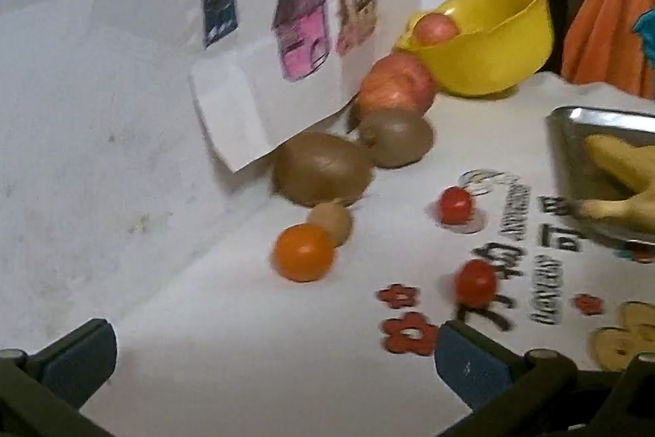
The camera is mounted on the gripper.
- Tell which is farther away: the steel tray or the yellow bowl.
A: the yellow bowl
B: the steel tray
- A: the yellow bowl
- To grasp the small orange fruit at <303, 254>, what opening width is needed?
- 32 millimeters
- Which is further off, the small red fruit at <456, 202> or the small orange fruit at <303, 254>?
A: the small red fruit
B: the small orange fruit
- A: the small red fruit
